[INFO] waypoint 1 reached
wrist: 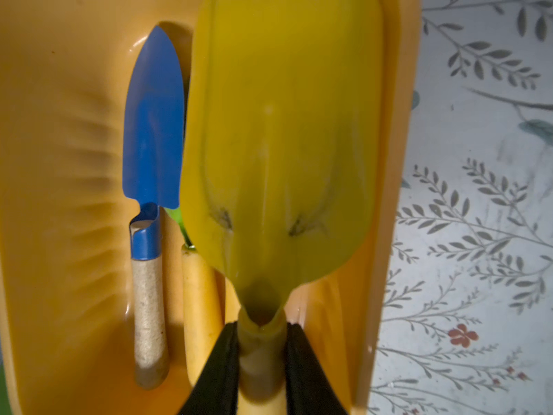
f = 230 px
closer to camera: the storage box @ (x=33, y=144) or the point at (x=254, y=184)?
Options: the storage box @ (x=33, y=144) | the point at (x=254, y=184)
the point at (x=254, y=184)
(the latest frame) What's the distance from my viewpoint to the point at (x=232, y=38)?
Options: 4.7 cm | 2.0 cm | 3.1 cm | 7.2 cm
7.2 cm
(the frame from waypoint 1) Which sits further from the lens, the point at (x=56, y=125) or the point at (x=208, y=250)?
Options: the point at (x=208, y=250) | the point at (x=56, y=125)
the point at (x=56, y=125)
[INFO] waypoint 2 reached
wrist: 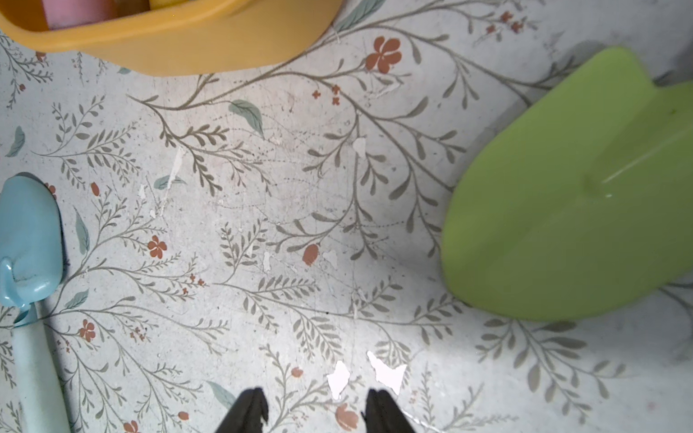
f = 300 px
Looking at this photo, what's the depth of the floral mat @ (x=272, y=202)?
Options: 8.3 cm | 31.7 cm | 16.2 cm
16.2 cm
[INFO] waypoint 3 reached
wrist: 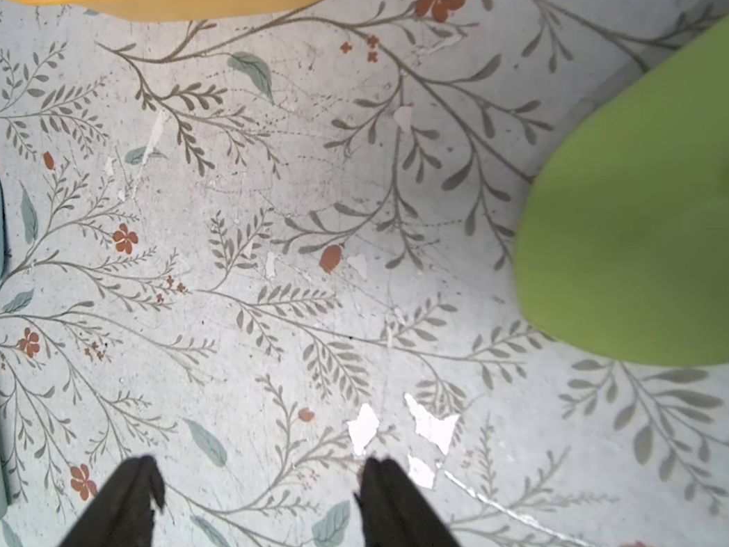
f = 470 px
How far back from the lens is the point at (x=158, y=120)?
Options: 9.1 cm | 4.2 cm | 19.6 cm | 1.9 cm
19.6 cm
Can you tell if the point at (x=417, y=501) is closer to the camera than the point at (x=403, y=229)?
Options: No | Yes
Yes
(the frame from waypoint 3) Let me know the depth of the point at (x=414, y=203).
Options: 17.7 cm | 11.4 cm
17.7 cm
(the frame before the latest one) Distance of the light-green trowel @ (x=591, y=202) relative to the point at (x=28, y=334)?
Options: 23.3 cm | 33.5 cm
33.5 cm
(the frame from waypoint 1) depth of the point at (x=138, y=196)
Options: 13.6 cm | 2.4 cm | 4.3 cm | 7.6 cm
13.6 cm
